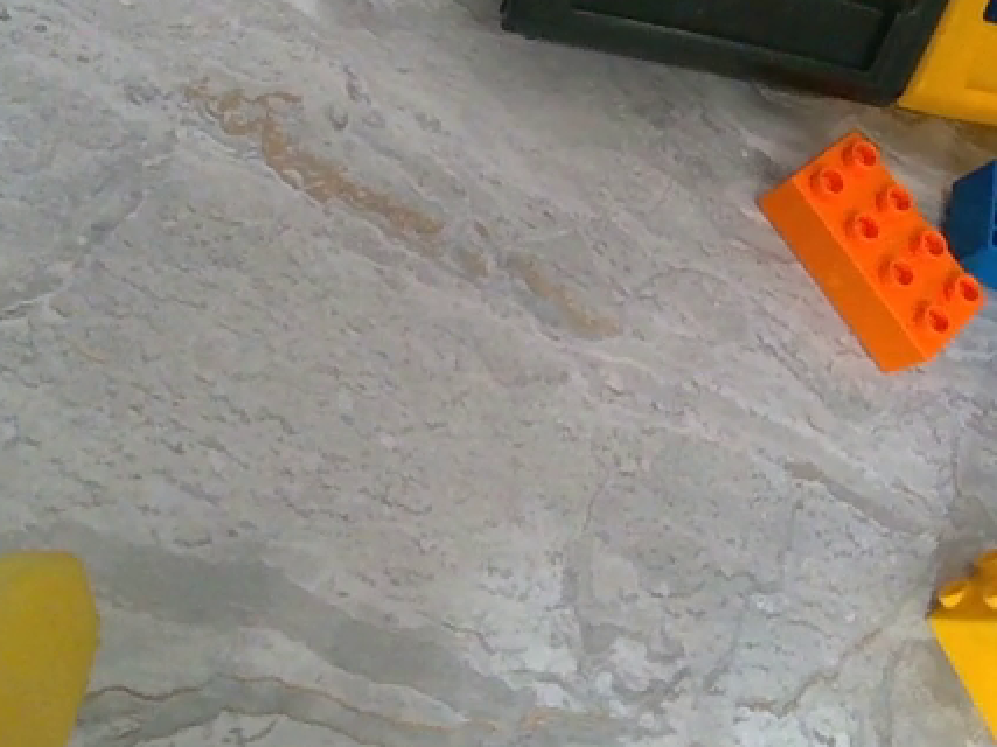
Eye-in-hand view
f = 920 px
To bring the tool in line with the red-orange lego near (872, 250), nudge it right.
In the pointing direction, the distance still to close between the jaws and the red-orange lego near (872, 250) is 0.165 m.
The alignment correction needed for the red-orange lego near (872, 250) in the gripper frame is 0.091 m to the right and 0.037 m down.
